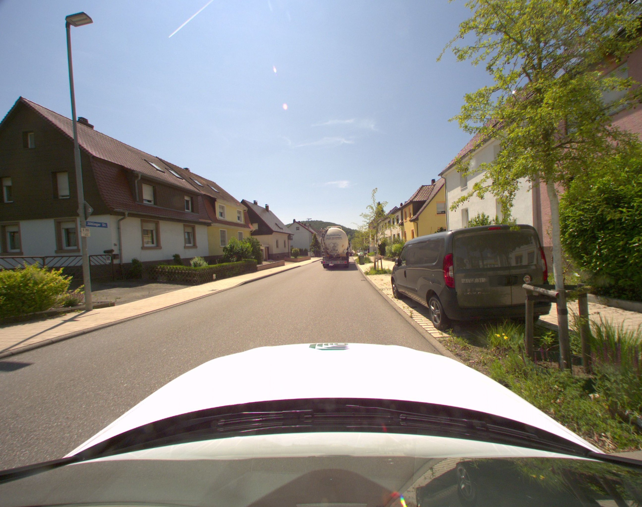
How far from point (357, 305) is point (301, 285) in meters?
5.04

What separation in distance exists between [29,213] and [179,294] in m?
11.4

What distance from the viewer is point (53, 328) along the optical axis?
5.12 m

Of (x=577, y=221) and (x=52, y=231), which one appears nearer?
(x=577, y=221)

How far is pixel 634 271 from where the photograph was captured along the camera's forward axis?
4577 millimetres

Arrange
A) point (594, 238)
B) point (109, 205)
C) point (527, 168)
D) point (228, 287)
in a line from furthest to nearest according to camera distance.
point (109, 205) > point (228, 287) > point (594, 238) > point (527, 168)

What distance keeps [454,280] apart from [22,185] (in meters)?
21.0

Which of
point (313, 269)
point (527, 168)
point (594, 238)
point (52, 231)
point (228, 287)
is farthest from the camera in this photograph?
point (313, 269)

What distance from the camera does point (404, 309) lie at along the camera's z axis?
242 inches

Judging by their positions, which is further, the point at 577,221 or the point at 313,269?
the point at 313,269

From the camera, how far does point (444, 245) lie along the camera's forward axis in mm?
4106

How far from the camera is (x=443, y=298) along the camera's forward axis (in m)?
4.15

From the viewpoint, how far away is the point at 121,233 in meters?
13.1

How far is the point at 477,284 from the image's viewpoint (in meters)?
3.98

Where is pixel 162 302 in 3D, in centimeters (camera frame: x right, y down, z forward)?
(-533, 164, 787)

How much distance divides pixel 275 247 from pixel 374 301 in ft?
105

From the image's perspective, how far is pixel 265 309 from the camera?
22.1ft

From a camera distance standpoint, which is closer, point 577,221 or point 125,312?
point 577,221

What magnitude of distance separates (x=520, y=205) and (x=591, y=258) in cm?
708

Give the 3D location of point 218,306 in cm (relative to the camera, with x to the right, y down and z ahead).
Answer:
(-326, 165, 733)

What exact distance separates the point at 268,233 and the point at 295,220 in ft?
117

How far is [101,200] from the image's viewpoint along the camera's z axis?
1236 centimetres

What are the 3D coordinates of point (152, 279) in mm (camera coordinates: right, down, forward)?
(-9197, 1456, 12741)
